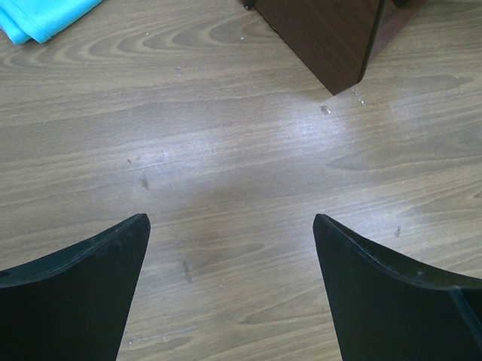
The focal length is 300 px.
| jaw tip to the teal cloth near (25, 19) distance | 10.0 inches |
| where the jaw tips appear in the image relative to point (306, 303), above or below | above |
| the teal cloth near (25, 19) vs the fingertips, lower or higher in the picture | higher |
